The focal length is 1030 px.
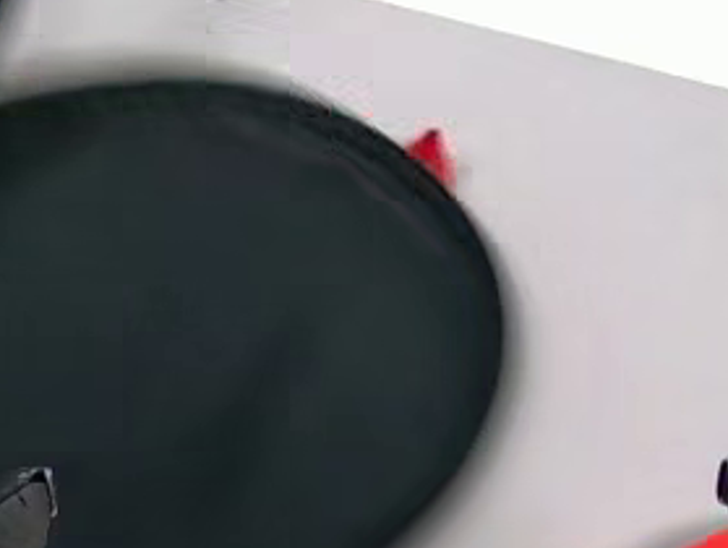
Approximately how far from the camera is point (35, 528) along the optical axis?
0.322 feet

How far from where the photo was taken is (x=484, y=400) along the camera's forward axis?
24.1 centimetres

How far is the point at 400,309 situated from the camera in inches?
10.17

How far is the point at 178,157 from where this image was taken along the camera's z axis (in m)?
0.294

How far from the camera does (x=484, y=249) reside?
27.4 cm

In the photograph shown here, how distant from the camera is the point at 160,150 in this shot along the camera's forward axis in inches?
11.65
